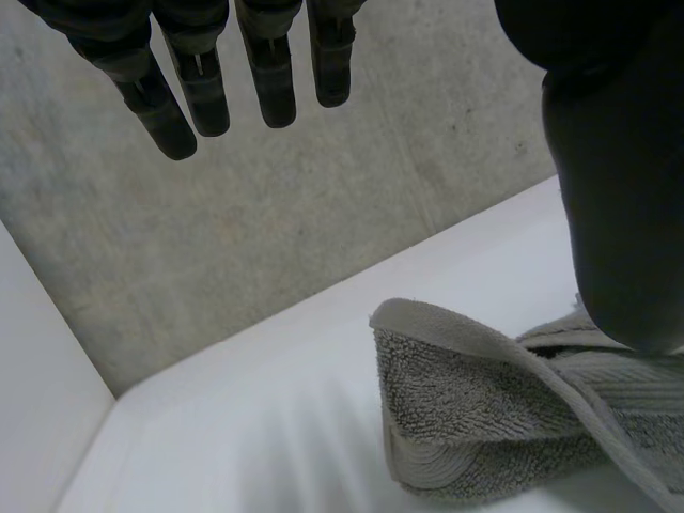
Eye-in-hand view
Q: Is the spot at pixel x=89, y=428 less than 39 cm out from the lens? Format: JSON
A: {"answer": false}
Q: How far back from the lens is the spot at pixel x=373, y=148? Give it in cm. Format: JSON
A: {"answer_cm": 67.3}
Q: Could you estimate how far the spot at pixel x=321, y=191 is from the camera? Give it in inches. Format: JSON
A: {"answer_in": 26.1}
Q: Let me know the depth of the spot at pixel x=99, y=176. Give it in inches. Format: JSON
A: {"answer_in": 22.9}
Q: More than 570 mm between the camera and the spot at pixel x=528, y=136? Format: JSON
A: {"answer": true}
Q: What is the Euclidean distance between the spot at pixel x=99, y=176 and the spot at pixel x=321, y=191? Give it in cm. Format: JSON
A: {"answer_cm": 31.6}
